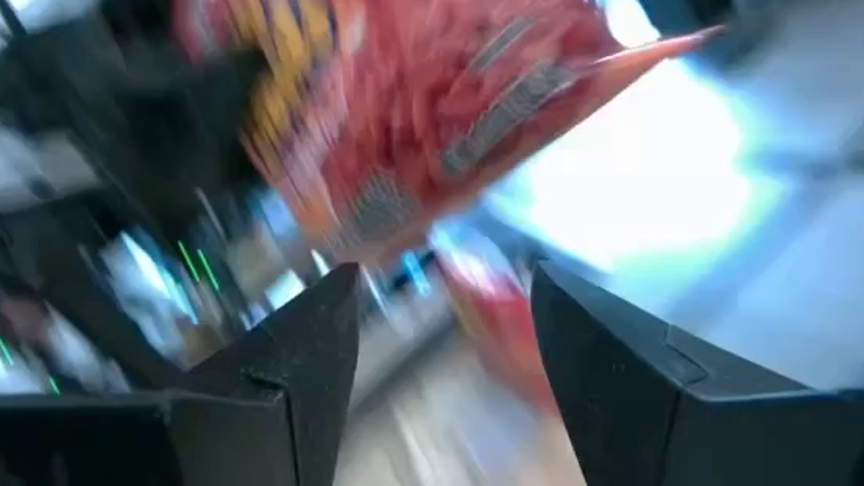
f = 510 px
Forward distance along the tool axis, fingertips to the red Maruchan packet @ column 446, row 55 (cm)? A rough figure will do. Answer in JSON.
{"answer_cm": 3}

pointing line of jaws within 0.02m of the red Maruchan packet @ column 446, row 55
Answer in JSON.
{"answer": false}

